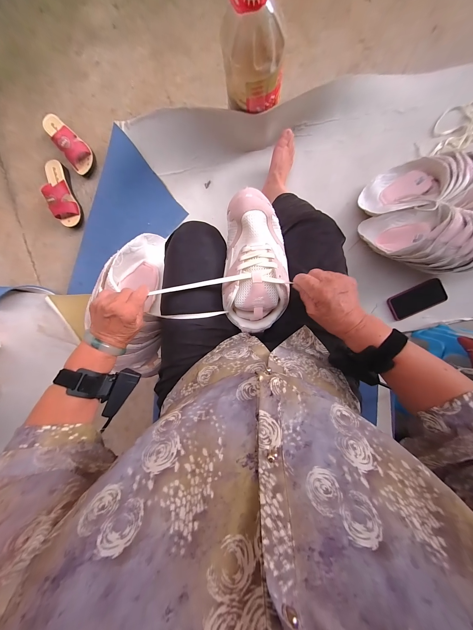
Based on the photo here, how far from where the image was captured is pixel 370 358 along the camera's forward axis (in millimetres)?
291

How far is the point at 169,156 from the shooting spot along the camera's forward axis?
27.85 inches

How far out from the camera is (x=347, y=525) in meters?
0.15

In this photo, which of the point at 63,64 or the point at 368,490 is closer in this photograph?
the point at 368,490

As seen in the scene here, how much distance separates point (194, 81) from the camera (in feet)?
2.32

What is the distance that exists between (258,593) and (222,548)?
29mm

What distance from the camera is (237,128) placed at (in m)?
0.64

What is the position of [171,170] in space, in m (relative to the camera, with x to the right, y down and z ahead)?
(-0.218, -0.486, 0.727)

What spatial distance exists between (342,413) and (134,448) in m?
0.20

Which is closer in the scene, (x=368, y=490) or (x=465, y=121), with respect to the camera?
(x=368, y=490)

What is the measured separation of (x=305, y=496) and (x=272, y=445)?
0.04 meters

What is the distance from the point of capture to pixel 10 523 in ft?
0.62

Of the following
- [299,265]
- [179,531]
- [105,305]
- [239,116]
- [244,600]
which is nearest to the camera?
[244,600]

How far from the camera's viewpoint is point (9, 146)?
2.570ft

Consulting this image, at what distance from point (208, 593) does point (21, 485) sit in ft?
0.73

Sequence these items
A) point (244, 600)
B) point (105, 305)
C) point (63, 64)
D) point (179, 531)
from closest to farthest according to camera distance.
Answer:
point (244, 600), point (179, 531), point (105, 305), point (63, 64)

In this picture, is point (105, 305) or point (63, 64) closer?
point (105, 305)

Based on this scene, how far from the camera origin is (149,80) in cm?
72.3

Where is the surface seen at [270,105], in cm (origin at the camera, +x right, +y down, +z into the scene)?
(9.0, -55.7, 57.2)

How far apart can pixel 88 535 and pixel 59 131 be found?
1.04 metres

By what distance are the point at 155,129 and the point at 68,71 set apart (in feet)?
1.41

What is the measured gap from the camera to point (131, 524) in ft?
0.49

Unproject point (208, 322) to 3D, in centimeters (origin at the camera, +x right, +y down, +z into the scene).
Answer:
(-4.9, 1.2, 37.5)
